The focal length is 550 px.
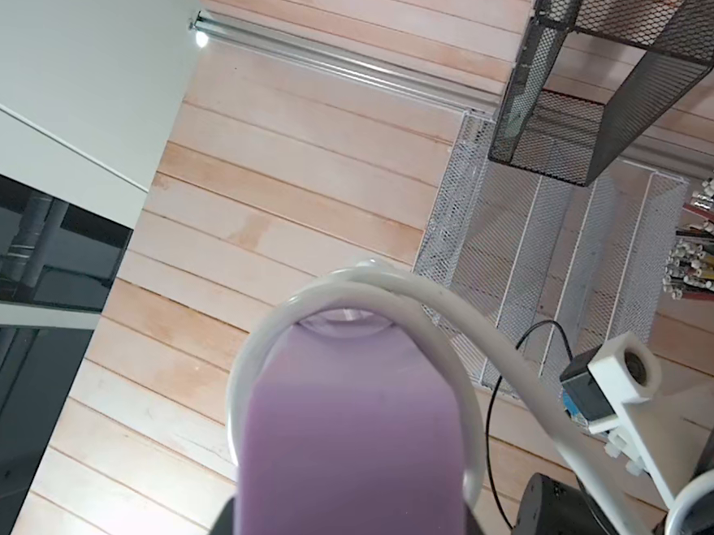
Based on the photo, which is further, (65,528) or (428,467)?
(65,528)

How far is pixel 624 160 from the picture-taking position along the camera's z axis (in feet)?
2.334

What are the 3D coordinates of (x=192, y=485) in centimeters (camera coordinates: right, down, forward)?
(-25.6, 30.9, 87.2)

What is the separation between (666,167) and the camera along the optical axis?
75.9 centimetres

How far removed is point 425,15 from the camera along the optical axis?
0.706 metres

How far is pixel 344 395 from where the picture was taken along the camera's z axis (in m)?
0.084

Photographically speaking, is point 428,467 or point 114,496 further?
point 114,496

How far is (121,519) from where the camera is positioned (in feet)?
2.901

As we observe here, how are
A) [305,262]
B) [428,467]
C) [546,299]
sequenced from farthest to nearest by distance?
[305,262] > [546,299] > [428,467]

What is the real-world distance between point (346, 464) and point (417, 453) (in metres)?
0.010

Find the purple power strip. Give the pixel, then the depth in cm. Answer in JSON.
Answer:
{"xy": [347, 497], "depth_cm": 8.2}

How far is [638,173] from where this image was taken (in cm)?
72.8

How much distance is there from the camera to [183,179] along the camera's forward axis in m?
0.933

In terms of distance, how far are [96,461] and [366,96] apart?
2.322 ft

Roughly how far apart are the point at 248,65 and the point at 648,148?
652 millimetres

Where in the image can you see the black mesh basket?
(633, 23)

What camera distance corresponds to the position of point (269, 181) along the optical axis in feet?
2.964

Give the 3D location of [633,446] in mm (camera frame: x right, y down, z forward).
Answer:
(155, 93, 319)

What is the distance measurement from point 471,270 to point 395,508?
694mm
